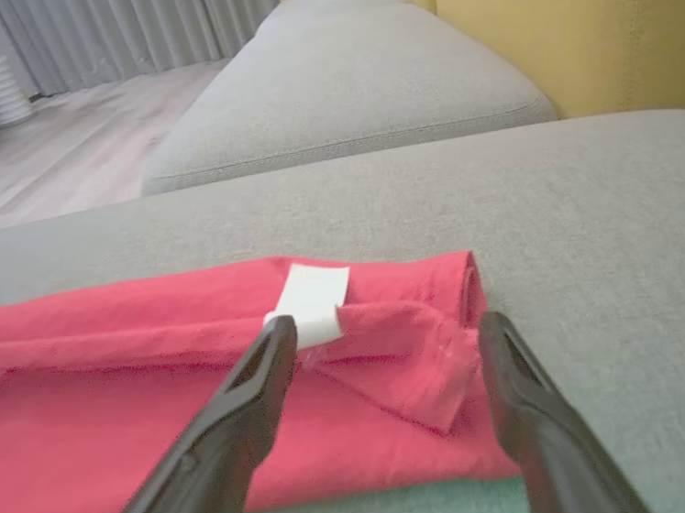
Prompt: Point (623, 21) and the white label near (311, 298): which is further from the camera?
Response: point (623, 21)

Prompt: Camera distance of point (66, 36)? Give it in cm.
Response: roughly 337 cm

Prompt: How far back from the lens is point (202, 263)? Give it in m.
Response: roughly 0.27 m

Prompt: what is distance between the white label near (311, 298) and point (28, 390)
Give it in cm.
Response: roughly 13 cm

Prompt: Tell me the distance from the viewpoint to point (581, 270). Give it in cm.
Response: roughly 20 cm

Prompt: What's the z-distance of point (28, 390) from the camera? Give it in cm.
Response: roughly 20 cm

